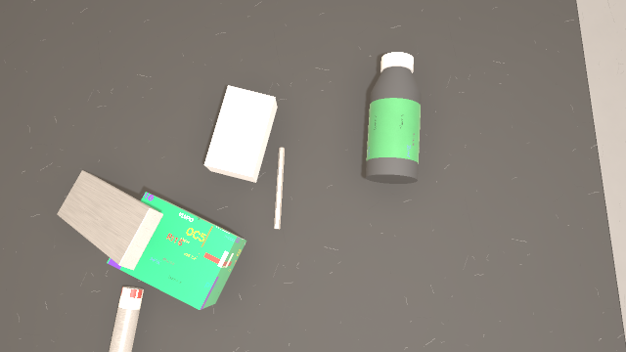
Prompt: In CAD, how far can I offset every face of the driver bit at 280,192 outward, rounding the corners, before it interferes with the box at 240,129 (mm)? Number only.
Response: 12

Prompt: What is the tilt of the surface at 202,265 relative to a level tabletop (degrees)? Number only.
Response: 0

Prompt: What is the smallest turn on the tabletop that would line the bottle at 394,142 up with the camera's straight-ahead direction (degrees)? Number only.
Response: 3

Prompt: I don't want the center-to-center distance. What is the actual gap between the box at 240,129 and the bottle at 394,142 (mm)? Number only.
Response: 87

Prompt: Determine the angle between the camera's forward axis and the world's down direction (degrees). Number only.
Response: 10

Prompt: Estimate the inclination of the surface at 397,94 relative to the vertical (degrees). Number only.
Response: 86

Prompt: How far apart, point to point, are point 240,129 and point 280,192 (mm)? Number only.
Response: 69

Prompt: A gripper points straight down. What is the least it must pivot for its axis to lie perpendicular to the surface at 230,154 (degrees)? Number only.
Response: 0

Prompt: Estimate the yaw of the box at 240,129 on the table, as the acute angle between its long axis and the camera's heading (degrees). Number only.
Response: 13

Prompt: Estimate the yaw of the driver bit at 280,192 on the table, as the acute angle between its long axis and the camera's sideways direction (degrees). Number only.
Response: 87

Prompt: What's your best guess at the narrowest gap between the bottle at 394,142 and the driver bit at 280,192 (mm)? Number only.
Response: 78

